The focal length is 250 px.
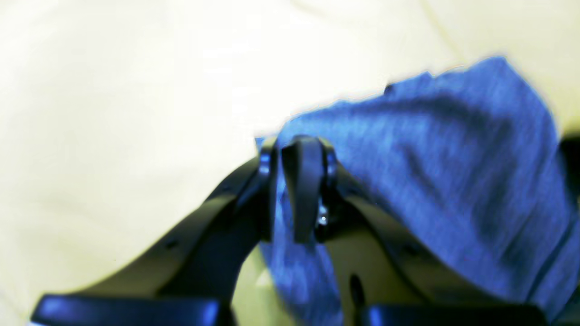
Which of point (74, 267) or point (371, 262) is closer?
point (371, 262)

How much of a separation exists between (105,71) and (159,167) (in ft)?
0.387

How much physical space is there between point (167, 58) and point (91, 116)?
91mm

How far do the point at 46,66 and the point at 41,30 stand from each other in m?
0.051

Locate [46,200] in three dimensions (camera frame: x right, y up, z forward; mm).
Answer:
(-223, -31, 217)

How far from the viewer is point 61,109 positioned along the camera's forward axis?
235 mm

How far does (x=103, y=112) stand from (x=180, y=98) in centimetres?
7.5

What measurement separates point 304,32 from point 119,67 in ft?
0.603

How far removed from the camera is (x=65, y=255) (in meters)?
0.205

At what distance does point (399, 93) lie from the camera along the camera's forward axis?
0.703 feet

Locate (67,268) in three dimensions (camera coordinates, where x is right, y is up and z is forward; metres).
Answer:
(-0.190, -0.086, 0.202)

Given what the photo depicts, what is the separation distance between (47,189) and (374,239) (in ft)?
0.948

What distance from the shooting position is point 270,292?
0.187 m

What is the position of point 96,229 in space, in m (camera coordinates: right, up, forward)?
(-0.169, -0.054, 0.208)

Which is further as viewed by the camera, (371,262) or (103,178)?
(103,178)

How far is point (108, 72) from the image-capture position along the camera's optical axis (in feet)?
0.784

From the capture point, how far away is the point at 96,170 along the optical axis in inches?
8.62

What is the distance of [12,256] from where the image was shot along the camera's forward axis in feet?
0.686

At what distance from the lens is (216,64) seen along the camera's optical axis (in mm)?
230

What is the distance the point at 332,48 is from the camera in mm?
229
